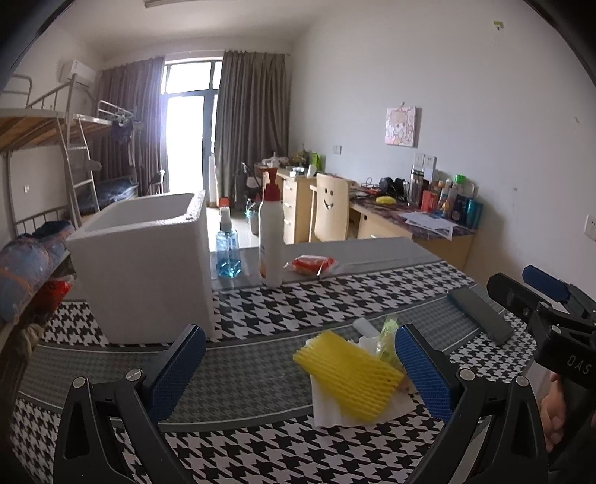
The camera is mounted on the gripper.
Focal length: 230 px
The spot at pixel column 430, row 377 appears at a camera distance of 0.068 metres.
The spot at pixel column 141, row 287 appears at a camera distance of 0.209 metres.
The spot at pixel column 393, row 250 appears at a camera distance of 0.579 metres.
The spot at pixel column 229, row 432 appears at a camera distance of 0.164 metres.
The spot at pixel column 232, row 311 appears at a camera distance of 0.330 metres.
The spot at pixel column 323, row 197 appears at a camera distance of 1.308 metres.
